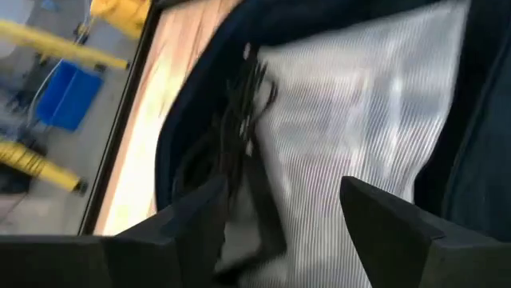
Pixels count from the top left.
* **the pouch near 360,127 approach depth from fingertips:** 0.129 meters
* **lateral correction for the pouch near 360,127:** right
